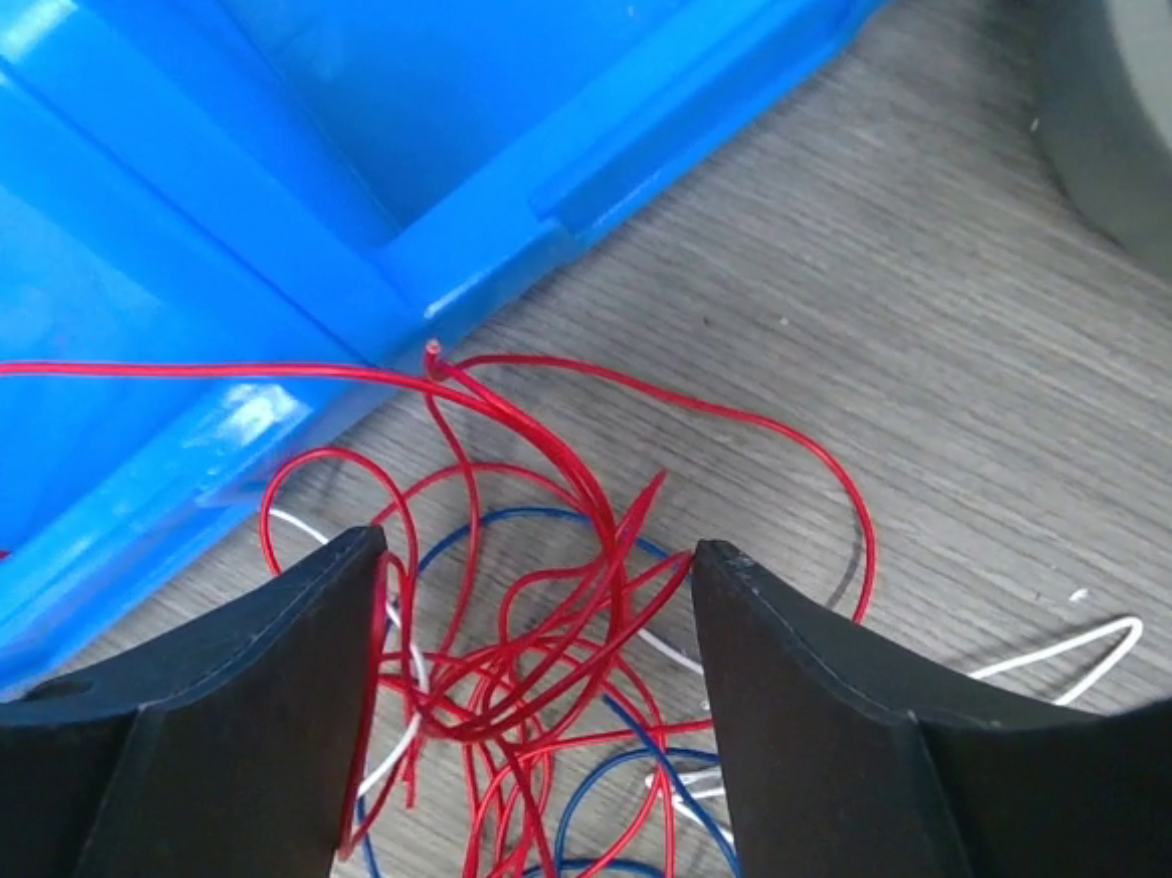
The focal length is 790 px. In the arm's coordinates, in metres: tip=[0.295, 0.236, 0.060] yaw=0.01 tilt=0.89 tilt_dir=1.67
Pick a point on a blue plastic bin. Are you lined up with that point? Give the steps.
Blue plastic bin: at (165, 171)
Going straight down, the gripper lands at: (557, 539)
Error right in the image ≈ -0.038 m
Error up in the image ≈ 0.053 m
Image right, in the arm's axes = (cos(yaw), sin(yaw)) = (cos(0.01), sin(0.01)) = (1.000, 0.010)
Image up, in the arm's axes = (-sin(yaw), cos(yaw)) = (-0.010, 1.000)
Move = error right × image right + error up × image up = -0.038 × (1.000, 0.010) + 0.053 × (-0.010, 1.000) = (-0.039, 0.053) m
New position = tip + move = (0.295, 0.236) + (-0.039, 0.053) = (0.256, 0.289) m
Distance to move = √((-0.039)² + 0.053²) = 0.066 m
Lined up (within 0.02 m)? 0.066 ≥ 0.02, so no
